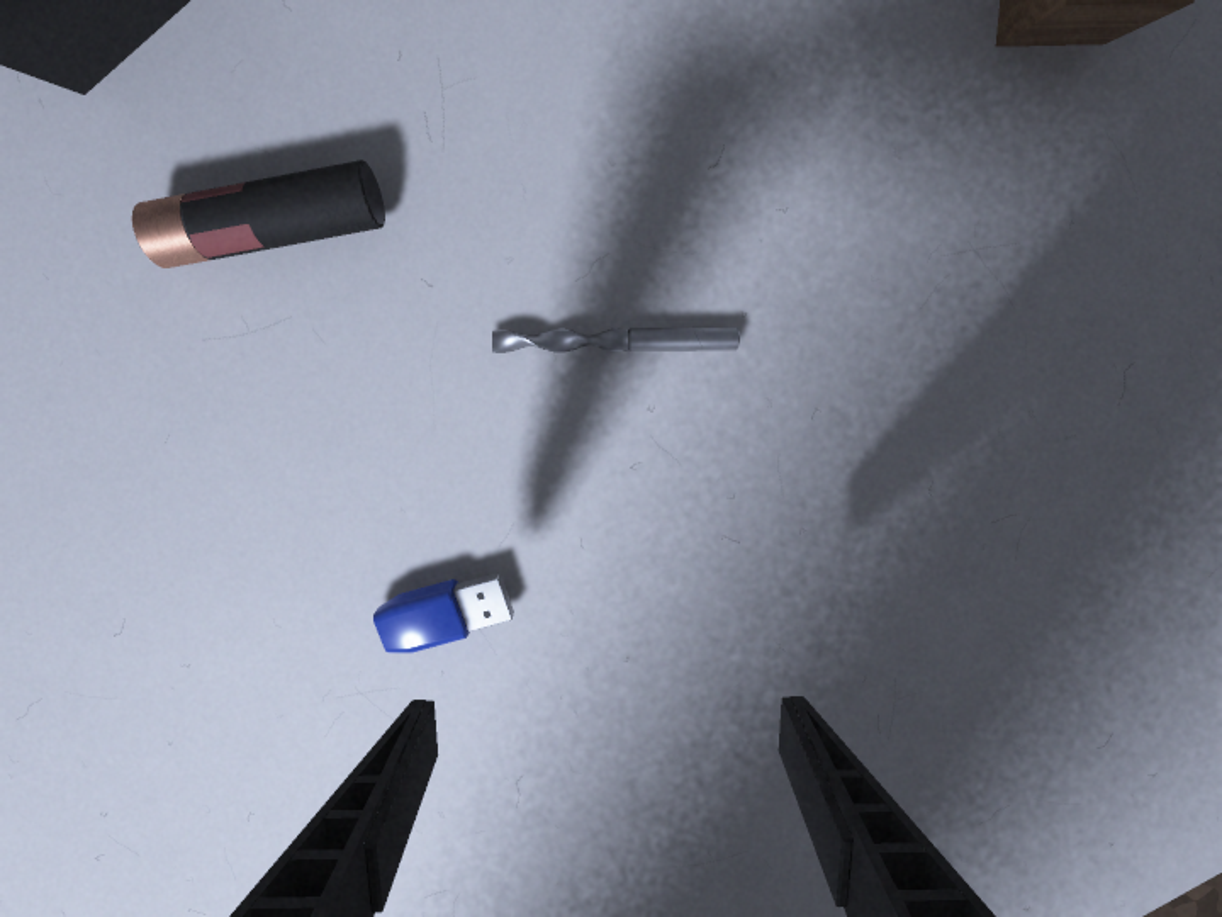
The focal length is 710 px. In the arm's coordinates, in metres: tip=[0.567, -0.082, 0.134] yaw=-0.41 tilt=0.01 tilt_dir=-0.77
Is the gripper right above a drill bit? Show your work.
Drill bit: at (623, 340)
Spot straight below the gripper: (606, 626)
Offset right in the image ≈ 0.004 m
Offset up in the image ≈ 0.076 m
Image right, in the arm's axes = (cos(yaw), sin(yaw)) = (cos(-0.41), sin(-0.41)) = (0.917, -0.399)
Image up, in the arm's axes = (-sin(yaw), cos(yaw)) = (0.399, 0.917)
Move = offset right * image right + offset up * image up = 0.004 * (0.917, -0.399) + 0.076 * (0.399, 0.917) = (0.034, 0.068) m
Target = tip + move = (0.567, -0.082) + (0.034, 0.068) = (0.601, -0.014) m
Length of the move = sqrt(0.034^2 + 0.068^2) = 0.076 m
Lined up (within 0.02 m)? 0.076 >= 0.02, so no
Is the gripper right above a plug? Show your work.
Plug: at (442, 613)
Spot straight below the gripper: (606, 626)
Offset right in the image ≈ -0.041 m
Offset up in the image ≈ 0.009 m
Image right, in the arm's axes = (cos(yaw), sin(yaw)) = (cos(-0.41), sin(-0.41)) = (0.917, -0.399)
Image up, in the arm's axes = (-sin(yaw), cos(yaw)) = (0.399, 0.917)
Move = offset right * image right + offset up * image up = -0.041 * (0.917, -0.399) + 0.009 * (0.399, 0.917) = (-0.034, 0.025) m
Target = tip + move = (0.567, -0.082) + (-0.034, 0.025) = (0.533, -0.057) m
Length of the move = sqrt((-0.034)^2 + 0.025^2) = 0.042 m
Lined up (within 0.02 m)? 0.042 >= 0.02, so no
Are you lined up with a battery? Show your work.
Battery: at (260, 214)
Spot straight below the gripper: (606, 626)
Offset right in the image ≈ -0.072 m
Offset up in the image ≈ 0.104 m
Image right, in the arm's axes = (cos(yaw), sin(yaw)) = (cos(-0.41), sin(-0.41)) = (0.917, -0.399)
Image up, in the arm's axes = (-sin(yaw), cos(yaw)) = (0.399, 0.917)
Move = offset right * image right + offset up * image up = -0.072 * (0.917, -0.399) + 0.104 * (0.399, 0.917) = (-0.025, 0.124) m
Target = tip + move = (0.567, -0.082) + (-0.025, 0.124) = (0.542, 0.042) m
Length of the move = sqrt((-0.025)^2 + 0.124^2) = 0.126 m
Lined up (within 0.02 m)? 0.126 >= 0.02, so no
